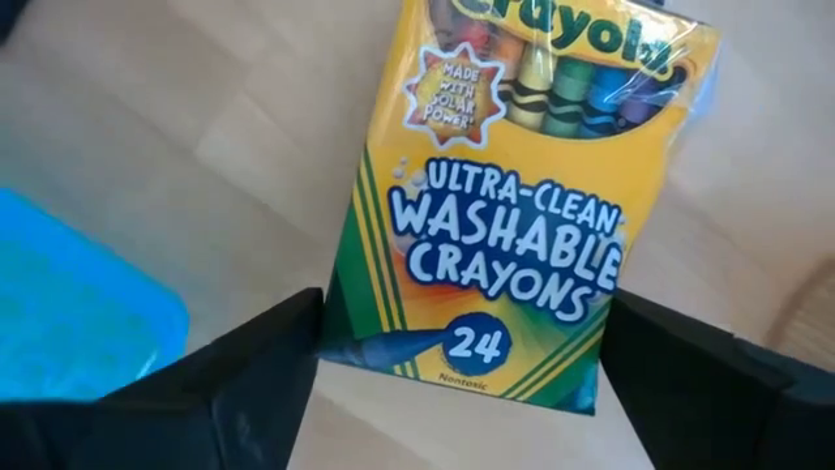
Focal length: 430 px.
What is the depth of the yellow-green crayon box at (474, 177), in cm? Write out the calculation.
Physical size: about 6.2 cm
Edge pixels: (364, 148), (644, 223)
Size in pixels = sqrt((644 - 364)^2 + (223 - 148)^2) = 290 px
Depth = focal length * physical size / size in pixels = 430 * 6.2 / 290 = 9.2 cm
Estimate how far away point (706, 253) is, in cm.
16.8
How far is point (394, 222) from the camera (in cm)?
8.9
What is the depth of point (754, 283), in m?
0.173
